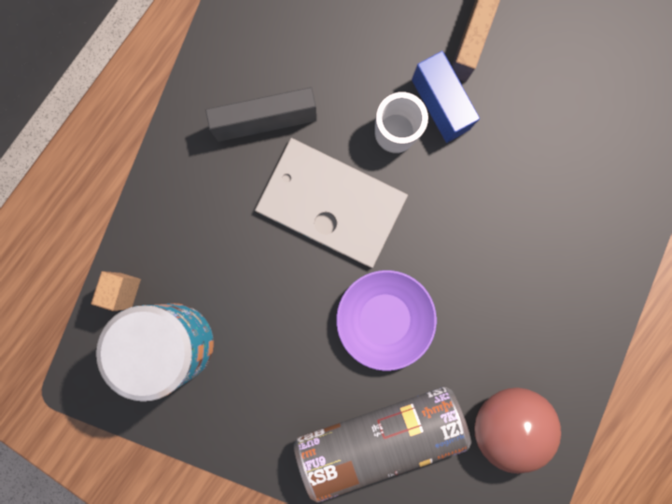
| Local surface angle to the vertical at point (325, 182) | 90 degrees |
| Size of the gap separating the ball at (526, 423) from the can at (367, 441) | 6 mm |
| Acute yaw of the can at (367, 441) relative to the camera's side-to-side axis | 19 degrees |
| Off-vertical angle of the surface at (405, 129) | 90 degrees |
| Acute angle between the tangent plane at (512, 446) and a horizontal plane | 23 degrees |
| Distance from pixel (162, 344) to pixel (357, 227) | 199 mm |
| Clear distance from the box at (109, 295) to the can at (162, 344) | 13 mm |
